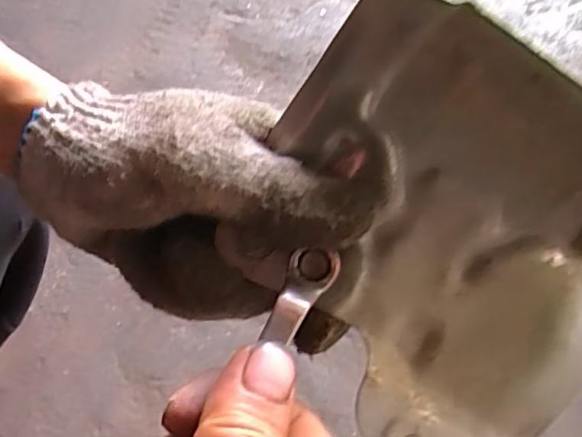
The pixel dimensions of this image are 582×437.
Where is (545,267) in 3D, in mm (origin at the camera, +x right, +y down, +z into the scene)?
(82, 17, 198)

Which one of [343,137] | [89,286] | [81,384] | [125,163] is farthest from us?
[89,286]

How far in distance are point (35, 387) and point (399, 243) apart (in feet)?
1.74

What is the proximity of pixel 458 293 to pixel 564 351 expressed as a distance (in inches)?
1.59

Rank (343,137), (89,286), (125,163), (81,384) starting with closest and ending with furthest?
(125,163)
(343,137)
(81,384)
(89,286)

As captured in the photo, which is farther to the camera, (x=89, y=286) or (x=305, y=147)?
(x=89, y=286)

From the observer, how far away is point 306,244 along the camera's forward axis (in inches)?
6.91

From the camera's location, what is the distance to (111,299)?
25.14 inches

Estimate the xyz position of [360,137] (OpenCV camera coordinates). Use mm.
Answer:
(21, -26, 186)

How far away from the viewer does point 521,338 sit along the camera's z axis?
0.20 meters

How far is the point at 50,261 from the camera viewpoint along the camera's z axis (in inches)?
25.57

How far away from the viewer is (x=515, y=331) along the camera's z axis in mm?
197

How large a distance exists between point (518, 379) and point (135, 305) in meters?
0.52

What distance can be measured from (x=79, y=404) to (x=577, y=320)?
1.705ft

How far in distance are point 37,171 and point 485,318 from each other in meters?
0.16

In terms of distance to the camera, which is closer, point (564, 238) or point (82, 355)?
point (564, 238)

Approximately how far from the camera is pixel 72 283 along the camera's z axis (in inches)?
25.31

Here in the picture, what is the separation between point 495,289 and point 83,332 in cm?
53.3

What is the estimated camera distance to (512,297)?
19.7 centimetres

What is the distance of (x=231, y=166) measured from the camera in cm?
16.9

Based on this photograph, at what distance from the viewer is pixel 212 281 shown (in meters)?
0.18

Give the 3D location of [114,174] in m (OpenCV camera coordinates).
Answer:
(-0.055, -0.014, 0.168)

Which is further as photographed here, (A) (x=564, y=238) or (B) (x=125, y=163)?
(A) (x=564, y=238)
